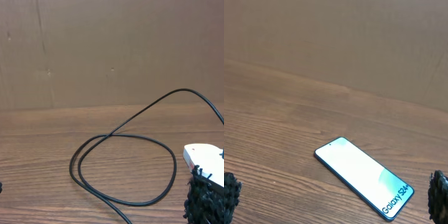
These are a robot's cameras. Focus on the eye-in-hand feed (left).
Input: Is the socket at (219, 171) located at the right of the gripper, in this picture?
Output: Yes.
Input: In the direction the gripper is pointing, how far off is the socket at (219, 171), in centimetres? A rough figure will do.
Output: 15cm.
